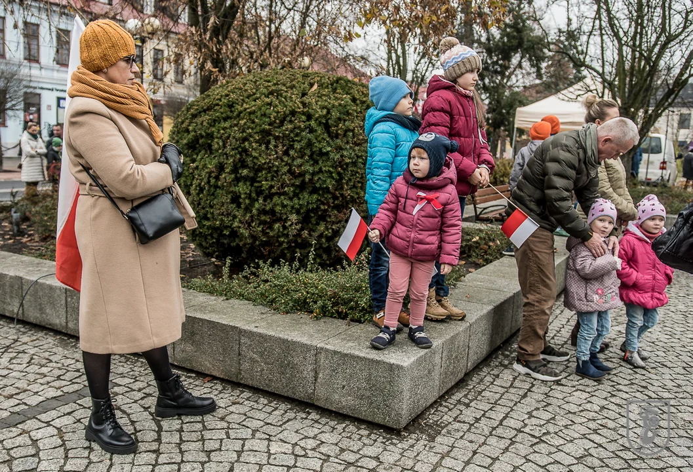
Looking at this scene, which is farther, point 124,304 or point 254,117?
point 254,117

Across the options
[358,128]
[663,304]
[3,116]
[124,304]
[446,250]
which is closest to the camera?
[124,304]

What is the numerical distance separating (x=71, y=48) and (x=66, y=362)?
2.18 m

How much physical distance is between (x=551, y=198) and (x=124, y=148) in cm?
264

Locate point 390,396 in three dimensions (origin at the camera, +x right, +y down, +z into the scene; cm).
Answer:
(24, 87, 338)

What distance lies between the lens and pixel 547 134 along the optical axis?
7367 millimetres

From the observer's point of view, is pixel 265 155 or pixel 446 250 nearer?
pixel 446 250

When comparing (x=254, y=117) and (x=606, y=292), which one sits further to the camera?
(x=254, y=117)

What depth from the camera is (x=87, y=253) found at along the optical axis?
305 centimetres

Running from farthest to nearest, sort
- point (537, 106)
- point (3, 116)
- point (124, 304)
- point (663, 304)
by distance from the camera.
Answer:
point (3, 116)
point (537, 106)
point (663, 304)
point (124, 304)

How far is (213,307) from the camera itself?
4316 mm

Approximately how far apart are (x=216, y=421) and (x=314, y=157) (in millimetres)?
2469

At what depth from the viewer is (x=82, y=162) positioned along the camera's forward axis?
3.04 metres

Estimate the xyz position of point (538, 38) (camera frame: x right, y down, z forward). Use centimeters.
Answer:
(560, -576, 1816)

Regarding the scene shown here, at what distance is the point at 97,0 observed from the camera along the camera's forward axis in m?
7.78

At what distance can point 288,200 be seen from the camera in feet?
17.0

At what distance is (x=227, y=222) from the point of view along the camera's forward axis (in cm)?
532

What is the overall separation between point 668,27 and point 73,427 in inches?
464

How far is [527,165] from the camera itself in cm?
436

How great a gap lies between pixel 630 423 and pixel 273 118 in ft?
11.2

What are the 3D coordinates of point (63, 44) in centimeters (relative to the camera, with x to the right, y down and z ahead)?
(-367, -249, 810)

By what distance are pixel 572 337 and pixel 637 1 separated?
327 inches

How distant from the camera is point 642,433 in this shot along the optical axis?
3.53 metres
